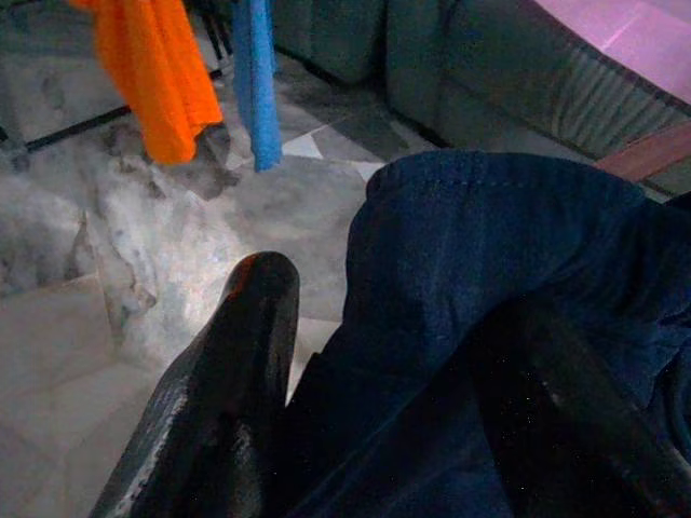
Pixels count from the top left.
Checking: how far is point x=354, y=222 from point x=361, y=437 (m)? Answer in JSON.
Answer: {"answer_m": 0.04}
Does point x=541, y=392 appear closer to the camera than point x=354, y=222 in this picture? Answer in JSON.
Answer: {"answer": true}
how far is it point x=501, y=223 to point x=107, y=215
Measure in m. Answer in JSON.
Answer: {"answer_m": 1.01}
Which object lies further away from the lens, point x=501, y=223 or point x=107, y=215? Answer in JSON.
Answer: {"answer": "point x=107, y=215"}
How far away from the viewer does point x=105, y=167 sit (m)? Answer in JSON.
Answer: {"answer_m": 1.00}
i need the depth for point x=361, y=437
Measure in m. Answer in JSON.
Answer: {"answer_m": 0.07}
